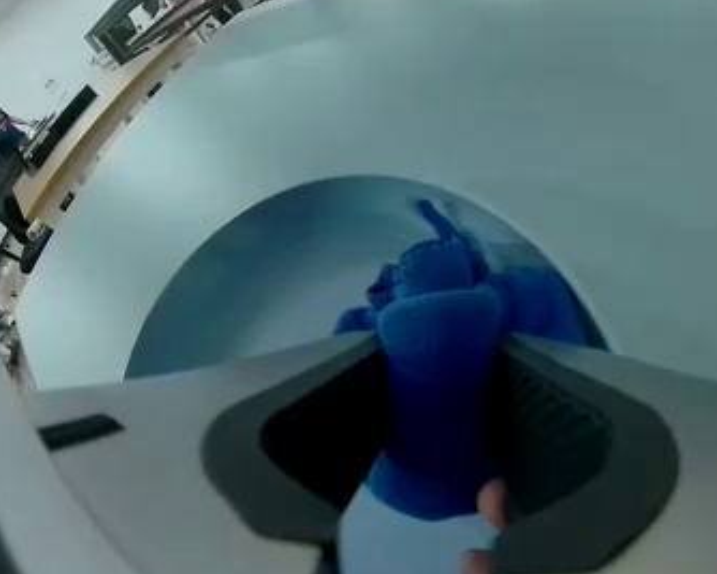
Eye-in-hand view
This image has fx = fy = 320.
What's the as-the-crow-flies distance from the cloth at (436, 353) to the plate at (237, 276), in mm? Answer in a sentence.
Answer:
distance from the cloth at (436, 353) to the plate at (237, 276) is roughly 144 mm
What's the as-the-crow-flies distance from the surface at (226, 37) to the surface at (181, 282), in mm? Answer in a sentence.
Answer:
distance from the surface at (226, 37) to the surface at (181, 282) is roughly 610 mm
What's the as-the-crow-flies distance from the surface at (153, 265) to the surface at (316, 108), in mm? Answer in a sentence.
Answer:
distance from the surface at (153, 265) to the surface at (316, 108) is roughly 200 mm
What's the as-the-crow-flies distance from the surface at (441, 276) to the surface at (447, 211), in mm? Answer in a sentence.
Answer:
distance from the surface at (441, 276) to the surface at (447, 211) is roughly 44 mm
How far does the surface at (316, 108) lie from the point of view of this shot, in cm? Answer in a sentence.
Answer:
The camera is separated from the surface at (316, 108) by 26.1 cm.
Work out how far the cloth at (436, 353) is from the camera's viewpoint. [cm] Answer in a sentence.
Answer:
From where the picture was taken, the cloth at (436, 353) is about 9.7 cm away.
